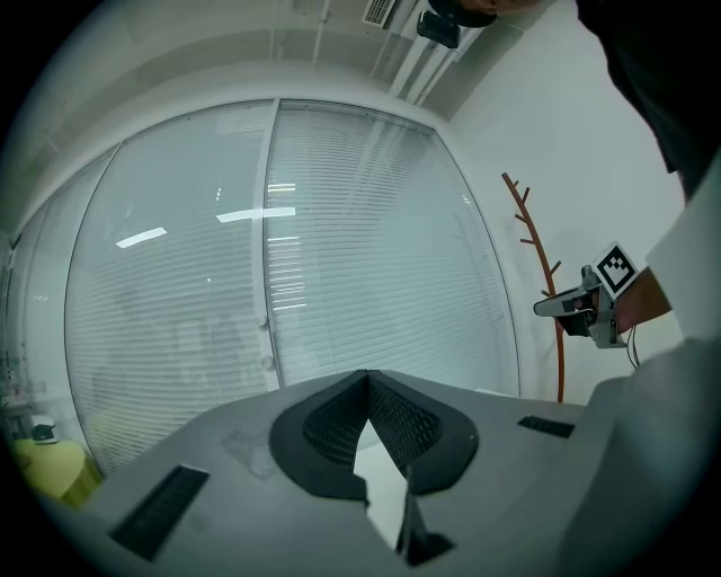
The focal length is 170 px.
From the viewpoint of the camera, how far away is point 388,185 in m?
0.612

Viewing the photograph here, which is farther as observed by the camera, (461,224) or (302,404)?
(461,224)

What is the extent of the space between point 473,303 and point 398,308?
357 mm

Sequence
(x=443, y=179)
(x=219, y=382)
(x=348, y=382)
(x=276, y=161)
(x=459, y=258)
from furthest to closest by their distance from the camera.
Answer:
(x=443, y=179)
(x=459, y=258)
(x=276, y=161)
(x=219, y=382)
(x=348, y=382)

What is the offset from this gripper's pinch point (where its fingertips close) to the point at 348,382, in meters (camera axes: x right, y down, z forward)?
(-0.015, -0.001, -0.023)

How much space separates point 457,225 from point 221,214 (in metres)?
0.904

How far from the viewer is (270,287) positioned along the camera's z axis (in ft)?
1.361

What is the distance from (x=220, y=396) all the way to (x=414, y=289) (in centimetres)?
63.6

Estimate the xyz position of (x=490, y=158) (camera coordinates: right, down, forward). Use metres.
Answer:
(0.769, -0.774, 0.724)

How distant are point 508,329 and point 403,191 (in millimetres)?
809

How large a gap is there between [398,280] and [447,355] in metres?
0.316

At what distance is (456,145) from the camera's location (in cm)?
86.8

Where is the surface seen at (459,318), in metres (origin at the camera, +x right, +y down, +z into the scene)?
(0.359, 0.115, 0.575)

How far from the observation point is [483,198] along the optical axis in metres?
0.784

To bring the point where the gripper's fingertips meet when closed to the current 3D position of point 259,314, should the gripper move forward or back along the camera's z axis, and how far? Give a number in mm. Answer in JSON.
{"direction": "forward", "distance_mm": 279}

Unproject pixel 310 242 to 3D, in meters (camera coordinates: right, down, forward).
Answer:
(-0.150, -0.129, 0.473)

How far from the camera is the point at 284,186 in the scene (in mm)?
485

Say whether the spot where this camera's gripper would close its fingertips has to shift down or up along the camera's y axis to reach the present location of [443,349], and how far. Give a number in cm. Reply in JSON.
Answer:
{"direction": "down", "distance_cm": 16.0}

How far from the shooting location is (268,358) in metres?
0.372

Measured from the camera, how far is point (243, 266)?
0.399m

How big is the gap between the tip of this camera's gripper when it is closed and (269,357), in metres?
0.375

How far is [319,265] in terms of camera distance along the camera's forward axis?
0.467 meters

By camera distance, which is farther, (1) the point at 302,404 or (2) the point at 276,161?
(2) the point at 276,161

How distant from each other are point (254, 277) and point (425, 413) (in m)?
0.468

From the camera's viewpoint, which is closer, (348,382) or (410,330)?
(348,382)

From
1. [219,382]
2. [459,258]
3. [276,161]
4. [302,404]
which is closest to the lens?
[302,404]

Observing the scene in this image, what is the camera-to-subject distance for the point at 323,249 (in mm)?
481
